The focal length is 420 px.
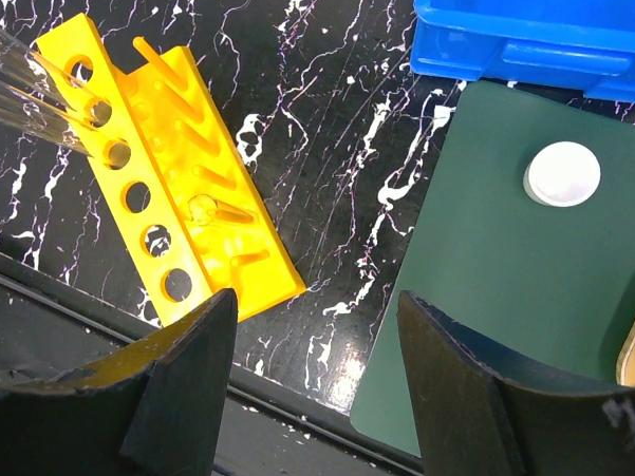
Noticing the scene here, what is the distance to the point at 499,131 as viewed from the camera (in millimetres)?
326

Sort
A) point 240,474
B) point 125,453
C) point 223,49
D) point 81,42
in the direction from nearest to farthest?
point 125,453
point 81,42
point 240,474
point 223,49

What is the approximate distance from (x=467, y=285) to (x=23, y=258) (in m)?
0.392

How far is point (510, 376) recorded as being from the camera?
7.3cm

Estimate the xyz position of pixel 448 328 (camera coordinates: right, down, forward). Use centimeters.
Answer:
(3.4, 2.3, 10.5)

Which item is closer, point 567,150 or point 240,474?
point 567,150

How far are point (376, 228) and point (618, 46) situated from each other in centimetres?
19.1

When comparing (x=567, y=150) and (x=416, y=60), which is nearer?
(x=567, y=150)

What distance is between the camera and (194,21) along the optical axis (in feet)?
1.203

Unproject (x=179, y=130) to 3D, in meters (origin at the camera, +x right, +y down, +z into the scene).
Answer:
(-0.110, -0.086, 0.331)

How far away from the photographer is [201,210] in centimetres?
24.0

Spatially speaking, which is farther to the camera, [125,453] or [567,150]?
[567,150]

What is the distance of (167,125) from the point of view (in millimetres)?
348

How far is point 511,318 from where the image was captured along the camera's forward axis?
31.7 cm

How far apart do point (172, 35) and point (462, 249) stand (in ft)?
1.019

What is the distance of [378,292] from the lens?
1.095 ft

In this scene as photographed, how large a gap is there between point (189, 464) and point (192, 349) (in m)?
0.027

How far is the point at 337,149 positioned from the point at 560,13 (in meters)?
0.203

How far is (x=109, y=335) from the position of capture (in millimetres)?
364

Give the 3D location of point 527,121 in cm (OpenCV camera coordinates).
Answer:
(16.5, -9.1, 32.3)

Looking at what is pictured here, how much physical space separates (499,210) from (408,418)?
0.180 metres

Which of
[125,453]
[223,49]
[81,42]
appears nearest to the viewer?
[125,453]

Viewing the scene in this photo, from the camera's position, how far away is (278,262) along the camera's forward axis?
1.091ft
